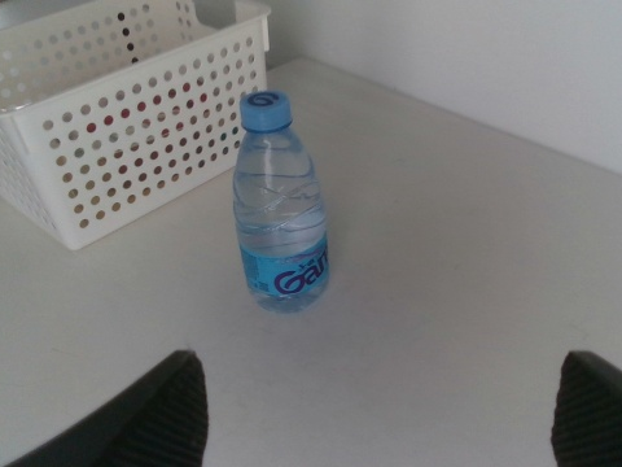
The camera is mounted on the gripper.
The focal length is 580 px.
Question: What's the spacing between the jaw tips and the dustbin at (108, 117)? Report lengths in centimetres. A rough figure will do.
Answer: 43

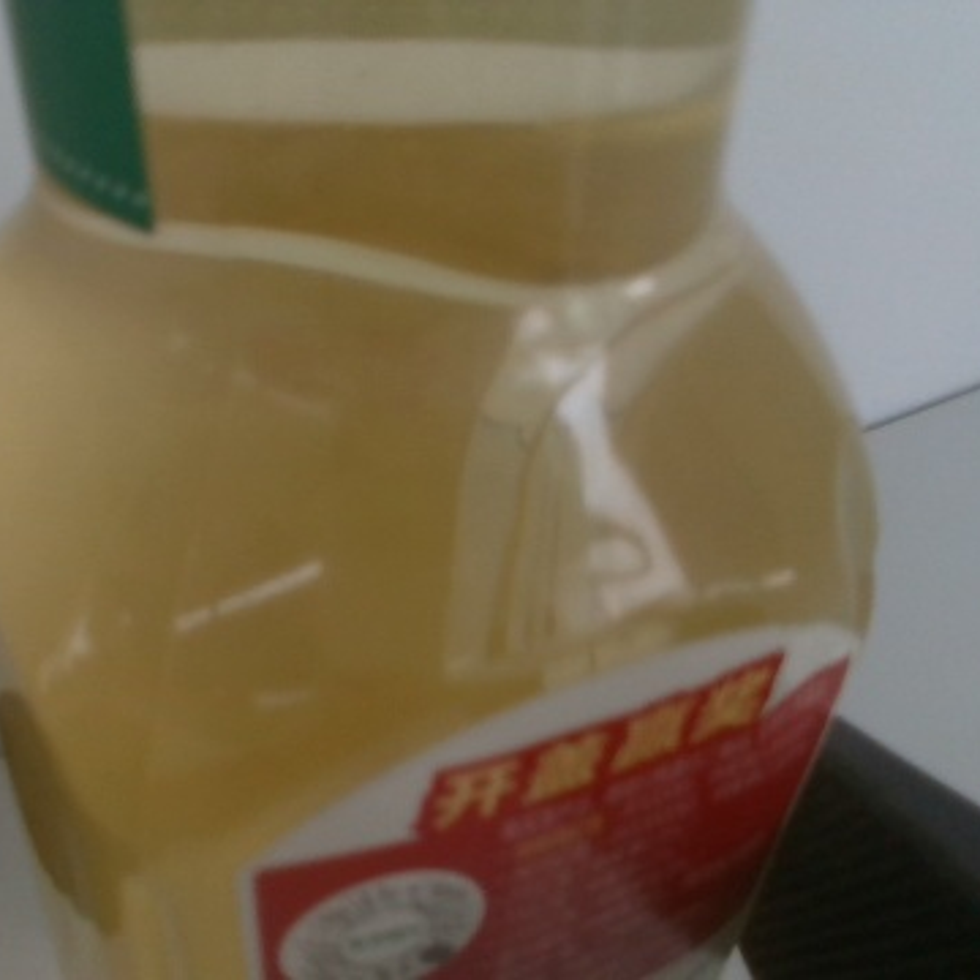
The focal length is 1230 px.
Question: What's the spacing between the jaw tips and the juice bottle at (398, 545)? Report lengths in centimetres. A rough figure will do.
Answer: 12

